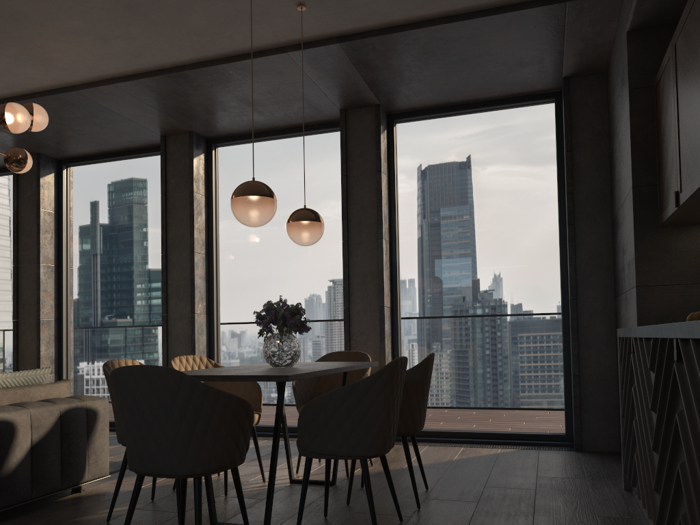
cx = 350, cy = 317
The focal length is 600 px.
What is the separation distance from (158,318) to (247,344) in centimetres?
109

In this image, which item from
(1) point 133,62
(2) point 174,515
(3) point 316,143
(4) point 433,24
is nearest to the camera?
(2) point 174,515

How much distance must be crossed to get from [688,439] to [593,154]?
137 inches

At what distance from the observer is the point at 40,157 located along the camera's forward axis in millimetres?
6557

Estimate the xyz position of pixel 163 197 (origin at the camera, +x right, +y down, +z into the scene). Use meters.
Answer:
(-1.86, -1.21, 6.04)

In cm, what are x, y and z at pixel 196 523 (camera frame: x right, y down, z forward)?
(-60, 80, 236)

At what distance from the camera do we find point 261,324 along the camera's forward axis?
136 inches

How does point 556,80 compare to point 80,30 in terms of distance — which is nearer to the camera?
point 80,30

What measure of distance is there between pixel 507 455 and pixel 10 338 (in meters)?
5.71

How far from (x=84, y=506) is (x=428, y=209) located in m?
3.67

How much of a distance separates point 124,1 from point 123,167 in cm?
301

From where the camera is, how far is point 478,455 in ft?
15.4

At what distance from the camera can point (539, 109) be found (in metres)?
5.23

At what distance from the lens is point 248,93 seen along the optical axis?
509 cm

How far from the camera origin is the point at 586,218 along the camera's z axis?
4.83 metres

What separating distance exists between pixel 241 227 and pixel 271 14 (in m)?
2.47

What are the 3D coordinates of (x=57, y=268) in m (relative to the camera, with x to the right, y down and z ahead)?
(-3.27, -0.54, 6.73)

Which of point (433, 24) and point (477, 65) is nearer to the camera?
point (433, 24)

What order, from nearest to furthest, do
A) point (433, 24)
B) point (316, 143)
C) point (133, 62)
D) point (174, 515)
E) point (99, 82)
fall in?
point (174, 515)
point (433, 24)
point (133, 62)
point (99, 82)
point (316, 143)

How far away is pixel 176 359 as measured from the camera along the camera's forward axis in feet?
12.8

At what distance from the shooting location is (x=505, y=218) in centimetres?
529

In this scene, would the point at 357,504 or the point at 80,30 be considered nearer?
the point at 357,504

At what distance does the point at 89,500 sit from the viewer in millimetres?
3557
